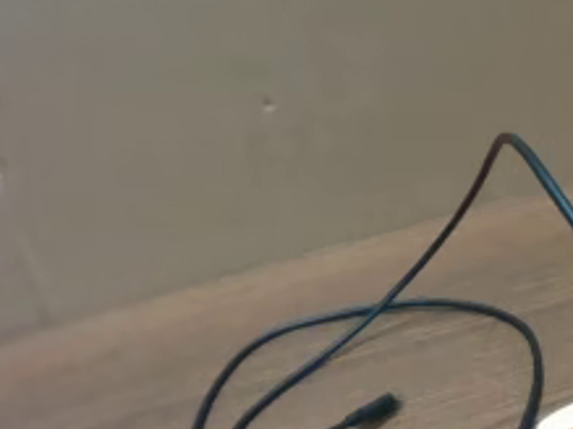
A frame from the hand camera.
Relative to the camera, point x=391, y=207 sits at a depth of 0.630m.
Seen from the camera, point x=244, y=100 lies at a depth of 0.603m.
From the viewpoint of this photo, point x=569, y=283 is 0.486m away.
